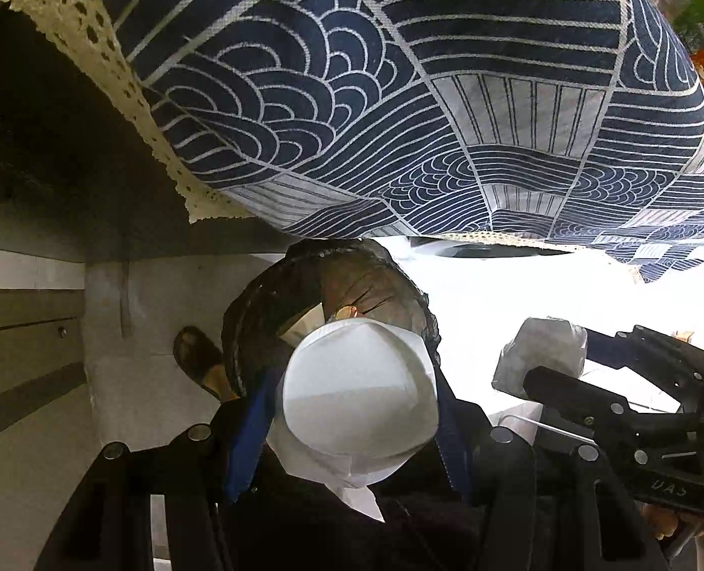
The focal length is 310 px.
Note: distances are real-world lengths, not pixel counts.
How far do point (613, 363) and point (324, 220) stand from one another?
221 mm

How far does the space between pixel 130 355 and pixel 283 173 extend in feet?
2.83

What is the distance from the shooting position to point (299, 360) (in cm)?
9.9

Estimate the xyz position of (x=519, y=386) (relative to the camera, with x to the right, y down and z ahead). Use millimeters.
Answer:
(84, 50, 133)

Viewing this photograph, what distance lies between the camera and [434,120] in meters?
0.13

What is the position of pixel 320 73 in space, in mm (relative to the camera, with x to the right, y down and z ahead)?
(-9, -63, 76)

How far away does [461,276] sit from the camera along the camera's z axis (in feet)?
3.18

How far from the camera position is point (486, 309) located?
100.3 cm

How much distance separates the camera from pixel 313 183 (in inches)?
6.12

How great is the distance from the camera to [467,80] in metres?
0.10

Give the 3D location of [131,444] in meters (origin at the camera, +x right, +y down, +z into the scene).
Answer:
(-0.693, 0.489, 0.695)

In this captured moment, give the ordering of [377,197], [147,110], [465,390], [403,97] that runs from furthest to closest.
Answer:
1. [465,390]
2. [377,197]
3. [403,97]
4. [147,110]

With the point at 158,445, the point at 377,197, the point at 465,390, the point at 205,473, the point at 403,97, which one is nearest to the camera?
the point at 205,473

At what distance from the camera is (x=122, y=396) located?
0.69 metres

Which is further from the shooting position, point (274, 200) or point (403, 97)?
point (274, 200)

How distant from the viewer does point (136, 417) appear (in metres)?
0.70

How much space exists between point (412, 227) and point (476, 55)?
205 mm

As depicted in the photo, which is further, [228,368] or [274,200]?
[228,368]

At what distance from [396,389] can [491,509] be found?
0.06 metres

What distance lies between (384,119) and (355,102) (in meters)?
0.02

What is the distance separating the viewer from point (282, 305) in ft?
1.14

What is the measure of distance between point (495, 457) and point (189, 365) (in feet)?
2.78

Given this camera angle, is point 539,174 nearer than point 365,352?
No
